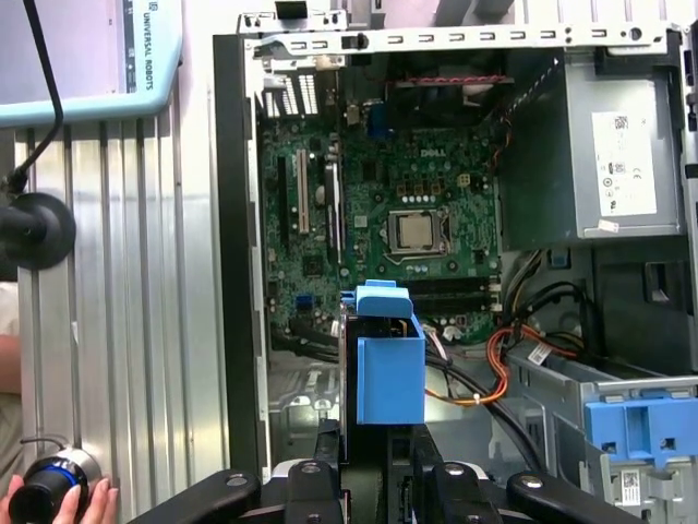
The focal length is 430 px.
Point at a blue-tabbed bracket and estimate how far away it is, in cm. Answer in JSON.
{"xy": [390, 381], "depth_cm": 12.6}
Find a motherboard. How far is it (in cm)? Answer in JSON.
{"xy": [390, 206], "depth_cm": 45.4}
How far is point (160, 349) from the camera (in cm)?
46.2
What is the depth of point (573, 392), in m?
0.32
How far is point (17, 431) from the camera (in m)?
0.57
